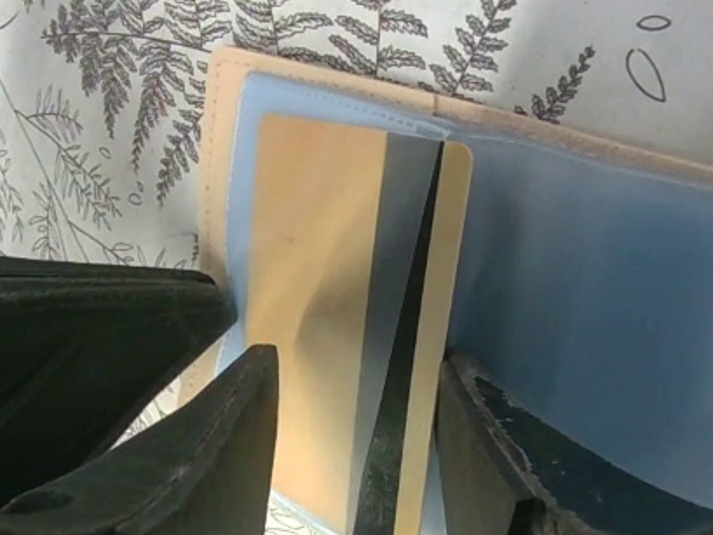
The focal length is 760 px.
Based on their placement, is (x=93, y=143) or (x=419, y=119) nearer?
(x=419, y=119)

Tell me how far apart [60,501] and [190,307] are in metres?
0.10

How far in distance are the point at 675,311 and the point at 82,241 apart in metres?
0.17

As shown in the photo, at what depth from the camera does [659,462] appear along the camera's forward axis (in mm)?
128

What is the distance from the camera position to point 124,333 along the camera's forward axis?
16.6 cm

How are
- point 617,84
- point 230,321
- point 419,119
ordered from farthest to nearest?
1. point 230,321
2. point 419,119
3. point 617,84

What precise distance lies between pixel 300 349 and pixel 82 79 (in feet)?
0.34

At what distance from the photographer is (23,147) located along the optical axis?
23.1 cm

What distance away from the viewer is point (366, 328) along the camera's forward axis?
0.15 metres

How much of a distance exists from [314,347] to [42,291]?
2.22 inches

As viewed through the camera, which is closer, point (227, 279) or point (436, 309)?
point (436, 309)

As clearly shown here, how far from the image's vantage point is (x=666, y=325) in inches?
4.88

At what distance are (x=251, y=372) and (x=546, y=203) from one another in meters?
0.06

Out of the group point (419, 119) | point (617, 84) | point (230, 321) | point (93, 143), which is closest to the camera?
point (617, 84)

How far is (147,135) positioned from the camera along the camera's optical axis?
196 millimetres

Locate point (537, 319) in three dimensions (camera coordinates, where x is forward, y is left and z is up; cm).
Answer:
(13.7, -3.3, -1.0)

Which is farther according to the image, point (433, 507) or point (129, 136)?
point (129, 136)

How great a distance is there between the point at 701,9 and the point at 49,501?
11.3cm

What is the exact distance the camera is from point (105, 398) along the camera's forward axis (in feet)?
0.55

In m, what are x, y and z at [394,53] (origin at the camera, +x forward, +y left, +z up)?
(0.150, -0.008, 0.042)

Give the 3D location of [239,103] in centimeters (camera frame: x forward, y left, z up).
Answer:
(17.4, 2.7, 3.8)

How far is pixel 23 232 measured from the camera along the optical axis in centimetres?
23.9

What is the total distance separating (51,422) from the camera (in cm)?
16.1
